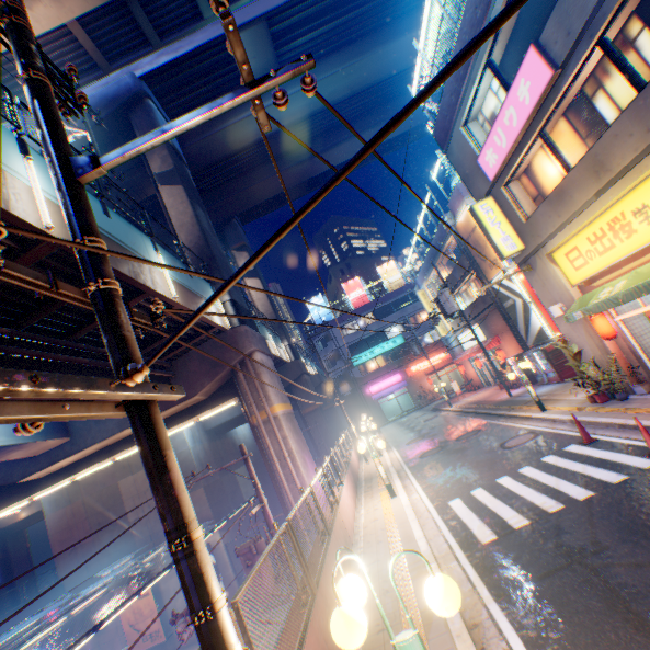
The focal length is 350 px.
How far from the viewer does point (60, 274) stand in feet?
29.7

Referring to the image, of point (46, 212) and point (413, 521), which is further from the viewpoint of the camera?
point (413, 521)

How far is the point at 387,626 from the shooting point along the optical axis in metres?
2.76

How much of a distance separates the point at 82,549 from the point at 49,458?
562 inches

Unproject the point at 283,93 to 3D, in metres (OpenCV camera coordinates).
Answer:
(-0.37, -2.05, 3.16)

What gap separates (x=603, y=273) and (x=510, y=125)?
5501mm

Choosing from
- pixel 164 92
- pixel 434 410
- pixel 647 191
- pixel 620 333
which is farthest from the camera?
pixel 434 410

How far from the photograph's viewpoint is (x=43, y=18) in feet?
48.5

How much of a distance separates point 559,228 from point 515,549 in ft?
31.4

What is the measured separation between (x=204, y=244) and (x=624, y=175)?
16832 mm

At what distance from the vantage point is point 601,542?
5.74m

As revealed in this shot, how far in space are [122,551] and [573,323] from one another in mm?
31259

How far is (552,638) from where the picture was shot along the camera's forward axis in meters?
4.41

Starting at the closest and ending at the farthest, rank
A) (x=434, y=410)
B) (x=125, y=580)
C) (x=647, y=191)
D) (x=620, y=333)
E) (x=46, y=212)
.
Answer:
1. (x=46, y=212)
2. (x=647, y=191)
3. (x=620, y=333)
4. (x=125, y=580)
5. (x=434, y=410)

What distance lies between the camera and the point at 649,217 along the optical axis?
8610 mm

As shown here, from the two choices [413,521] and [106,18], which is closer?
[413,521]

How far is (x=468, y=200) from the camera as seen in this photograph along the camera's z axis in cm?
2128

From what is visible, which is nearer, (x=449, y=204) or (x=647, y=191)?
(x=647, y=191)

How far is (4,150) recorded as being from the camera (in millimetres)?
7168

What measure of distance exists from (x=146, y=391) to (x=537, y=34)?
43.8ft

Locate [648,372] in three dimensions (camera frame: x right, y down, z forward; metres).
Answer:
(9.99, 1.47, 10.90)

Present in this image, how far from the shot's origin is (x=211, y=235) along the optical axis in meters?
19.9

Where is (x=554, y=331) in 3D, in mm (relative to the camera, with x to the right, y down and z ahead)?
(12355, 385, 19039)
